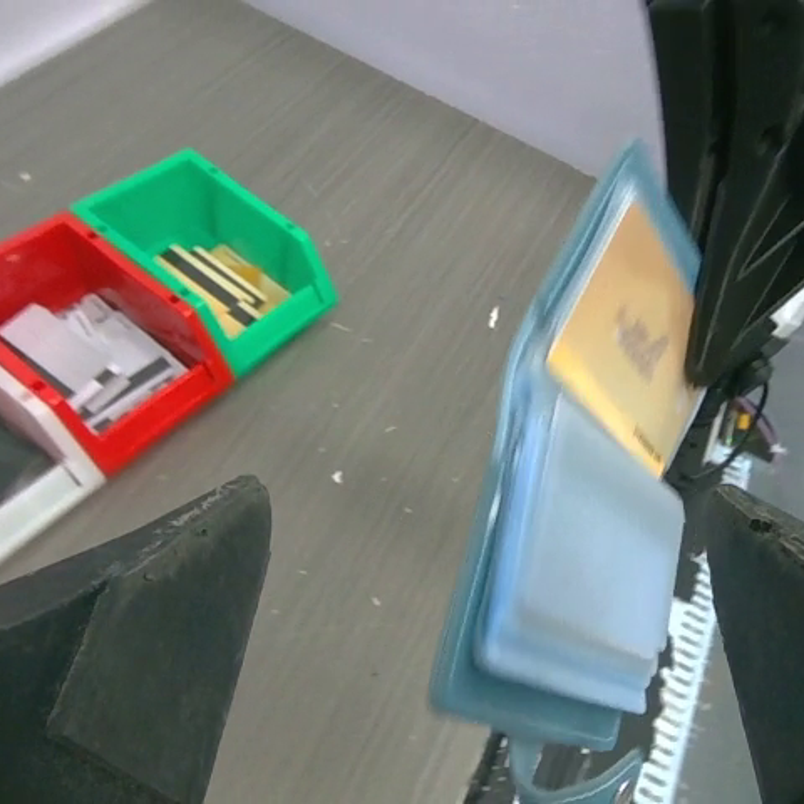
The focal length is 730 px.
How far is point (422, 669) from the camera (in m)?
0.52
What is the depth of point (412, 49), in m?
0.88
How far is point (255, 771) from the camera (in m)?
0.46
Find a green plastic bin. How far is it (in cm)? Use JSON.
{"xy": [183, 205], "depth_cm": 63.8}
